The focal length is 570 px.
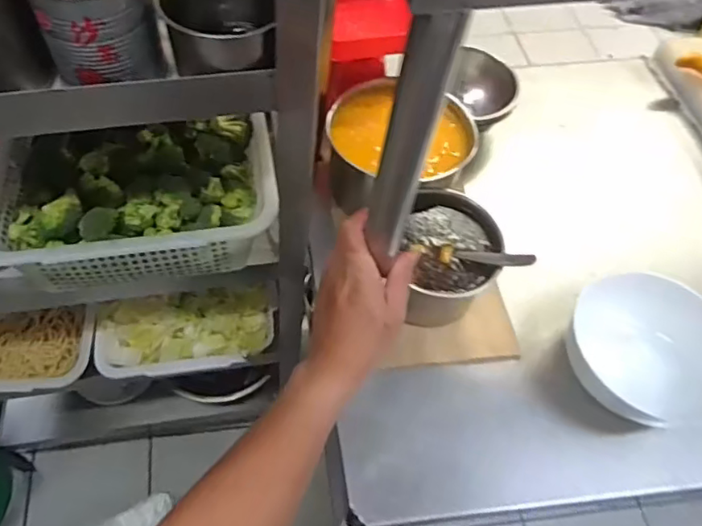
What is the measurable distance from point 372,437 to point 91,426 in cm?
79.8

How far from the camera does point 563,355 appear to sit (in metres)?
0.75

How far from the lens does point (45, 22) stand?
415 mm

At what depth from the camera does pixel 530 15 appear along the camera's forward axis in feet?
7.30

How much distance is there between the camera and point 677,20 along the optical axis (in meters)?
2.20

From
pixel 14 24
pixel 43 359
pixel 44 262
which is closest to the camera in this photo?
pixel 14 24

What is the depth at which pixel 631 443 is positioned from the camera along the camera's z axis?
71.3 centimetres

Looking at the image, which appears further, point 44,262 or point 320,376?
point 44,262

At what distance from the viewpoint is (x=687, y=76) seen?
0.98 meters

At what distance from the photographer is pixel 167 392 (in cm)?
124.3

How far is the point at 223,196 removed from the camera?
70.5 cm

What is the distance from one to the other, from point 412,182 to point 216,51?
8.32 inches

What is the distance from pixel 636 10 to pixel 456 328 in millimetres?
2042

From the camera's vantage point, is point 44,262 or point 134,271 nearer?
point 44,262

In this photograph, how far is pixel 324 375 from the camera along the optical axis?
1.520ft

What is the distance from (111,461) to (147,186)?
2.954 feet

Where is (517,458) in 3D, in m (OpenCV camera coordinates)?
(0.196, 0.235, 0.740)

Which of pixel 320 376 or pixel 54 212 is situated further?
pixel 54 212

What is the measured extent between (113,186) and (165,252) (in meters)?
0.13

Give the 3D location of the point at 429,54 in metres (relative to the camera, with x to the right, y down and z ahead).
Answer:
(0.041, -0.116, 0.313)

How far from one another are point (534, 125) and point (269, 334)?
559 millimetres

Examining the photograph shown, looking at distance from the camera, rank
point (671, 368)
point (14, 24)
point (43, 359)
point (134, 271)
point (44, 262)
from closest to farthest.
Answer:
point (14, 24) → point (44, 262) → point (134, 271) → point (671, 368) → point (43, 359)

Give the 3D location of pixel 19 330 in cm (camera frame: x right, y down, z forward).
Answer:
(-55.7, 11.3, 90.0)
